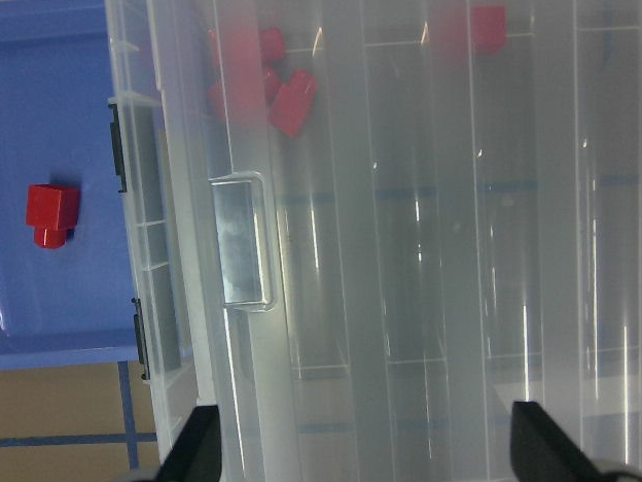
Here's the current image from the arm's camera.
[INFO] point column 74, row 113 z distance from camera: 0.450 m.
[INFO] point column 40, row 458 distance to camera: 0.500 m.
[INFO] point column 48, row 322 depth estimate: 0.478 m.
